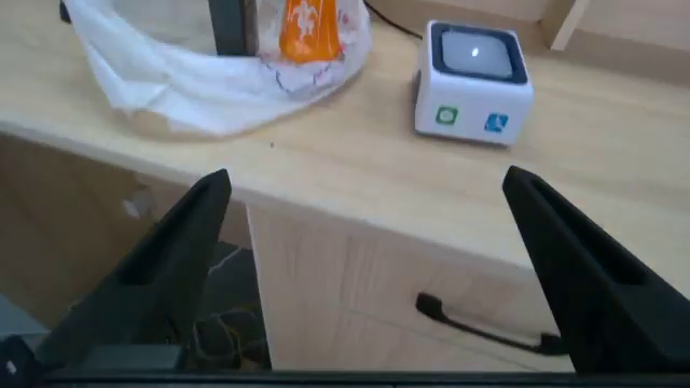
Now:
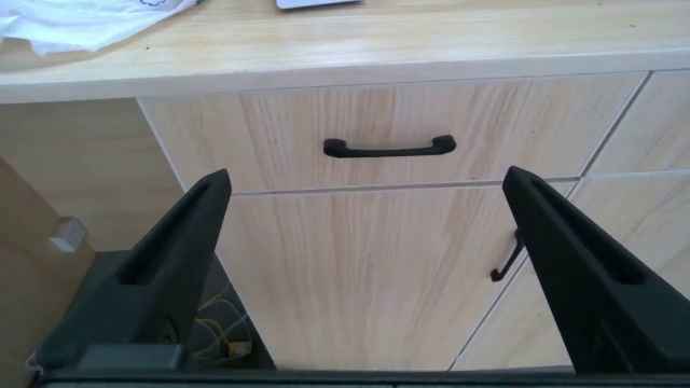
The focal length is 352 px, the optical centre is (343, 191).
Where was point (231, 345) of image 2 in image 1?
[243, 360]
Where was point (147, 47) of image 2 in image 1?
[271, 144]
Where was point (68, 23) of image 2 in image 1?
[212, 103]
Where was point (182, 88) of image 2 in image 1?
[296, 206]
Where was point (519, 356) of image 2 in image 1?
out of view
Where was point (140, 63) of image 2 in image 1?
[264, 164]
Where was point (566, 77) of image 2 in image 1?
out of view
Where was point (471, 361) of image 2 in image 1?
out of view
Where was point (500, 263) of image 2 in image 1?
out of view
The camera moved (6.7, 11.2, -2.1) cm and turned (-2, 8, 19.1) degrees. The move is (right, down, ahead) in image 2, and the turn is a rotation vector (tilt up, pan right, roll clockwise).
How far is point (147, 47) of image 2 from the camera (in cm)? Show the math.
Same point in image 1: (271, 144)
Lens distortion: small
Without the rotation = (271, 144) rotated by (2, -8, -19.1) degrees = (204, 165)
Disparity in y = 165 - 47 = 118 px
Pixels from centre = 165 - 191 = -26 px
Depth = (focal length · move down - pixels from centre · move ahead) / disparity = (352 · 11.2 - (-26) · (-2.1)) / 118 = (3942.4 - 54.6) / 118 = 3887.8 / 118 = 32.9 cm
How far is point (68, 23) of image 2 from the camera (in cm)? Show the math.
Same point in image 1: (212, 103)
Lens distortion: small
Without the rotation = (212, 103) rotated by (2, -8, -19.1) degrees = (126, 144)
Disparity in y = 144 - 23 = 121 px
Pixels from centre = 144 - 191 = -47 px
Depth = (focal length · move down - pixels from centre · move ahead) / disparity = (352 · 11.2 - (-47) · (-2.1)) / 121 = (3942.4 - 98.7) / 121 = 3843.7 / 121 = 31.8 cm
